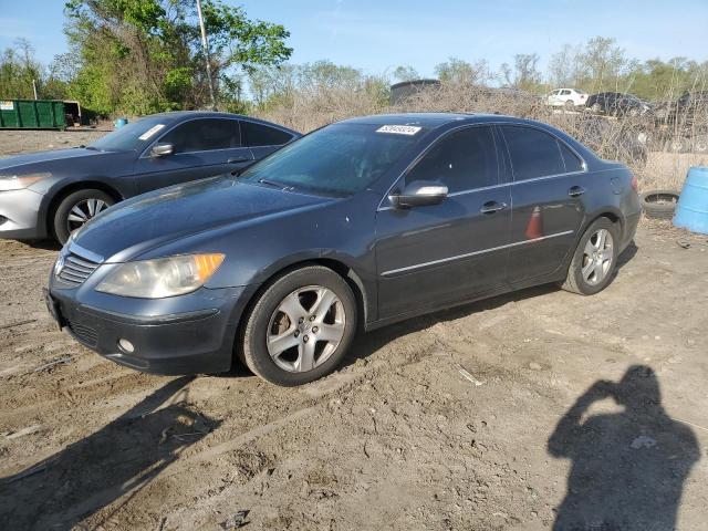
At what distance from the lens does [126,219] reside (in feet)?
11.0

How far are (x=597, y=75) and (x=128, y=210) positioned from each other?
42.9 feet

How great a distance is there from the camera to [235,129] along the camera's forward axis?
6918 mm

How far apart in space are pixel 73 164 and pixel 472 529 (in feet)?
18.4

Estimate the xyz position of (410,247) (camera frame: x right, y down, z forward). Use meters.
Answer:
(0.37, -0.12, 3.48)

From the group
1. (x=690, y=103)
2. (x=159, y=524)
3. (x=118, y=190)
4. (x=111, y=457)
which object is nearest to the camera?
(x=159, y=524)

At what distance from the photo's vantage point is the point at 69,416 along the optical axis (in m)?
2.90

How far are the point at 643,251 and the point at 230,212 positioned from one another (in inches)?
209

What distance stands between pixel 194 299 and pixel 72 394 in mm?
1044

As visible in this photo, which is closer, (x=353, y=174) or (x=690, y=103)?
(x=353, y=174)

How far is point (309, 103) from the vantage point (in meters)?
19.2

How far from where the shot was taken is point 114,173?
20.0ft

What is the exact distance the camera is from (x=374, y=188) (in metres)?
3.44

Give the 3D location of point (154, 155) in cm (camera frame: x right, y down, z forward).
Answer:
(-235, -130, 630)

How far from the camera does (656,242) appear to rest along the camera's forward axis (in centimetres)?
686

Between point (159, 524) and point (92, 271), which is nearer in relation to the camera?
point (159, 524)

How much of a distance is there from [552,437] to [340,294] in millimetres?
1403

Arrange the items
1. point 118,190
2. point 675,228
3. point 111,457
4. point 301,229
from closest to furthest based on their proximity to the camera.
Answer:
point 111,457 < point 301,229 < point 118,190 < point 675,228

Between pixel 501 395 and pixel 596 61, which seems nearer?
pixel 501 395

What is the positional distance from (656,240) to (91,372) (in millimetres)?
6718

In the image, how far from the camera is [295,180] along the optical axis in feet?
12.3

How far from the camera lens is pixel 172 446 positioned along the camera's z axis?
8.75 ft

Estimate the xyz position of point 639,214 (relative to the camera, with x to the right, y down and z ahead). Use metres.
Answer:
(2.79, -0.50, 5.22)
